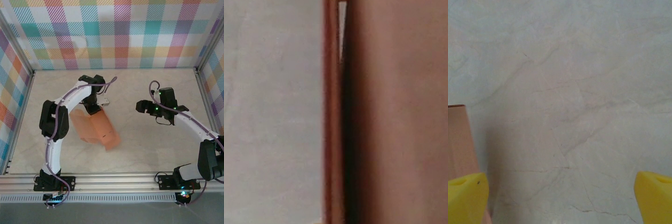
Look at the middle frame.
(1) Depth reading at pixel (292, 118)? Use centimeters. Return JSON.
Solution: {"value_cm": 15.7}
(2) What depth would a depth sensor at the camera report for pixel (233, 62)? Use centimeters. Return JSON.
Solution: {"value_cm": 14.6}
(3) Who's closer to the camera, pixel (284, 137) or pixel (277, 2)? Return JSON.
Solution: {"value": "pixel (277, 2)"}
